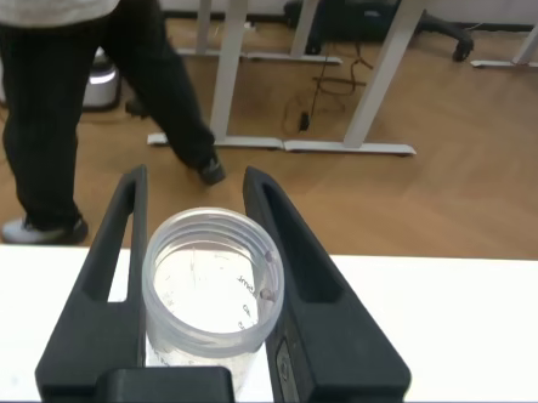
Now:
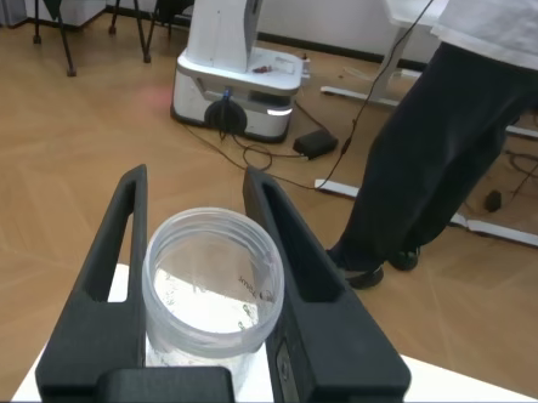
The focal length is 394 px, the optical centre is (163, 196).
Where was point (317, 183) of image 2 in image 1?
[150, 139]
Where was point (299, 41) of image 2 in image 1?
hidden
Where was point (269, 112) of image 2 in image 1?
[91, 81]
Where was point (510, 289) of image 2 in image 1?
[320, 191]
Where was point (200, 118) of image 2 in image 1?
hidden
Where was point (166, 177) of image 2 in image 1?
out of view
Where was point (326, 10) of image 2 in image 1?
out of view
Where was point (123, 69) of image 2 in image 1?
out of view
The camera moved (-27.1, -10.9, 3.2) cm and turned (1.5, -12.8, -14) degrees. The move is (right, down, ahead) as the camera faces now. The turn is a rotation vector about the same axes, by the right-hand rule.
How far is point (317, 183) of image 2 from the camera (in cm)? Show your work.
Match in image 1: (150, 139)
Lens distortion: small
Without the rotation = (150, 139) rotated by (-1.5, 12.8, 14) degrees = (251, 158)
Shift in x = 251 - 317 = -66 px
Pixels from centre = 251 - 163 = 88 px
Depth = (focal length × move right - pixels from centre × move ahead) / shift = (394 × (-27.1) - 88 × 3.2) / (-66) = (-10677.4 - 281.6) / (-66) = -10959 / (-66) = 166.0 cm
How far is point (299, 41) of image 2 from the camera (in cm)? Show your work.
Match in image 1: hidden, so can't triangulate
Depth ≈ 289.8 cm
